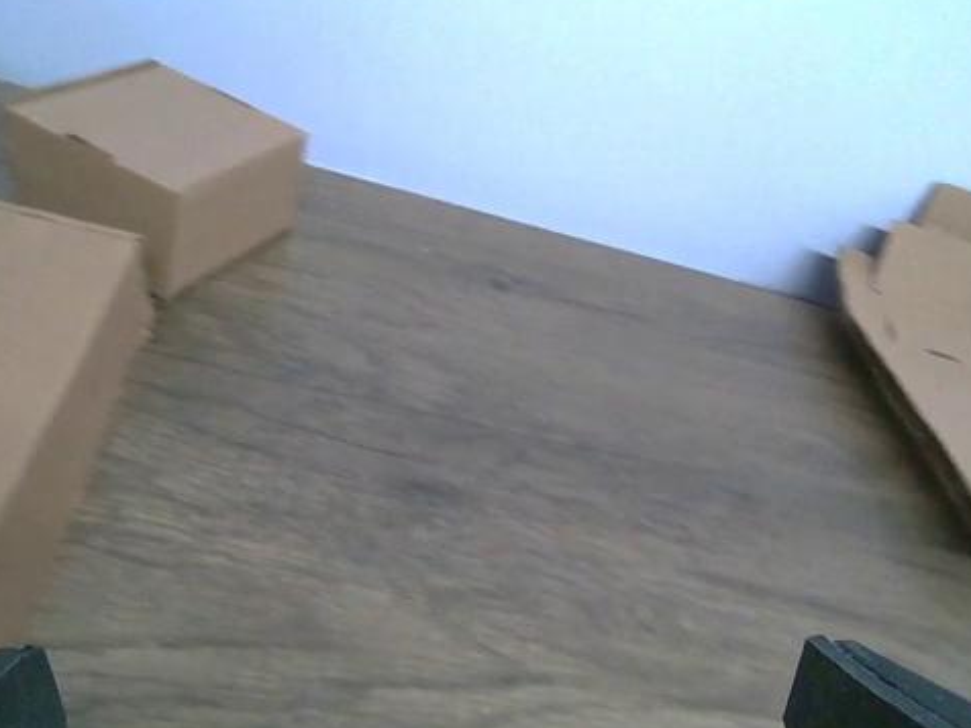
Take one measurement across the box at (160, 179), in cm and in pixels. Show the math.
Real span ≈ 14.6 cm
Endpoints: (8, 105), (276, 235)
Apparent span = sqrt((276 - 8)^2 + (235 - 105)^2) = 298 px
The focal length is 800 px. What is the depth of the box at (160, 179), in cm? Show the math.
Depth = focal length * real span / apparent span = 800 * 14.6 / 298 = 39.2 cm
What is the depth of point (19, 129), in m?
0.38
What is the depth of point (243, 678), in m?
0.27
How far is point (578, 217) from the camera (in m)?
0.60
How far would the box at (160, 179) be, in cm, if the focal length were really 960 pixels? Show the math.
Depth = focal length * real span / apparent span = 960 * 14.6 / 298 = 47.0 cm
